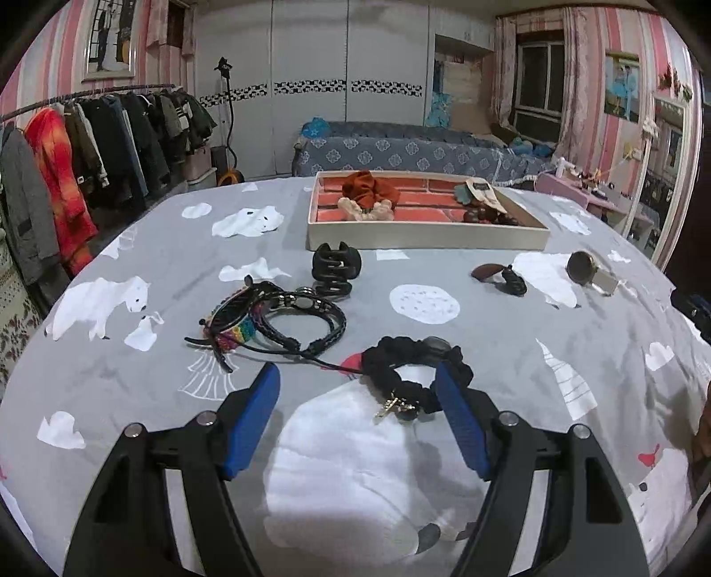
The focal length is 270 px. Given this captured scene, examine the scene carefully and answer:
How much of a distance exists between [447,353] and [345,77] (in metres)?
3.565

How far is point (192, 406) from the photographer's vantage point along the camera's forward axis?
0.483ft

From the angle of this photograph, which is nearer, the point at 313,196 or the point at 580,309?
the point at 580,309

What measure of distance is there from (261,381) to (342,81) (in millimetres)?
3598

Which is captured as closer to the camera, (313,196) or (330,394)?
(330,394)

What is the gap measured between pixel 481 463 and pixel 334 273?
18.8 centimetres

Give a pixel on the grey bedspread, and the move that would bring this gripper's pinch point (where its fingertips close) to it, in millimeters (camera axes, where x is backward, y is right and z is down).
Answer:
(133, 248), offset (-181, -341, -101)

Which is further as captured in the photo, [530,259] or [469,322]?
[530,259]

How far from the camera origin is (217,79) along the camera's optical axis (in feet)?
7.470

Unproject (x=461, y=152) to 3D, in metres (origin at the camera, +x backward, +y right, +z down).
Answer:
(-1.451, 0.657, -0.863)

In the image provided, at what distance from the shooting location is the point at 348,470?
0.406 feet

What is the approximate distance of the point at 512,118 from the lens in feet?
8.580

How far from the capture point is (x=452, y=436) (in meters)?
0.137

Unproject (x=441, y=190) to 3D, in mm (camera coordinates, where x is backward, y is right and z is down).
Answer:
(-494, 167, -199)

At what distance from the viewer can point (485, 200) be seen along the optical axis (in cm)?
39.7

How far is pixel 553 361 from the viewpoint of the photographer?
6.87 inches

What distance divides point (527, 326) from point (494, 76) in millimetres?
4011

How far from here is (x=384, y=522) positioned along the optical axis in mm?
100
